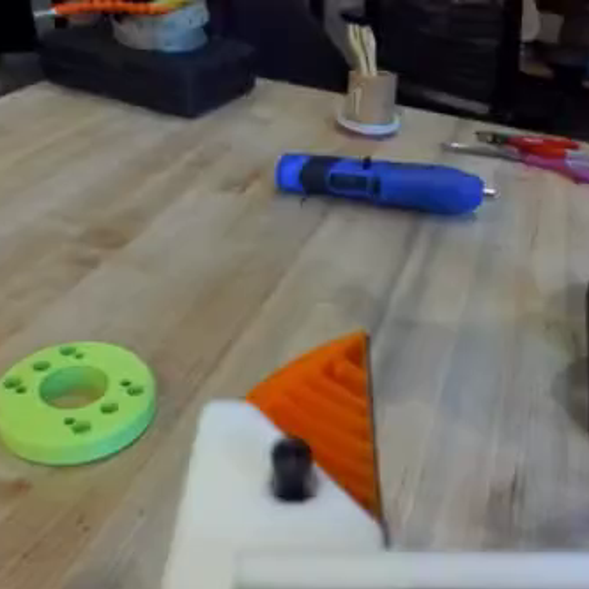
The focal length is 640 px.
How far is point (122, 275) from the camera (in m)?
0.509
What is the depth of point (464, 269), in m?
0.572
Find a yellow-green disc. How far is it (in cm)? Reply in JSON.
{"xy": [75, 395], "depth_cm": 39.1}
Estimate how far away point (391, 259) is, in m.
0.574
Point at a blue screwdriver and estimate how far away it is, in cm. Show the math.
Location: (434, 188)
Edges: (278, 165), (483, 196)
Apparent size = sqrt((483 - 278)^2 + (196 - 165)^2) = 207 px
Actual size: about 20.5 cm
Distance from the camera = focal length * actual size / apparent size = 640 * 20.5 / 207 = 63.4 cm
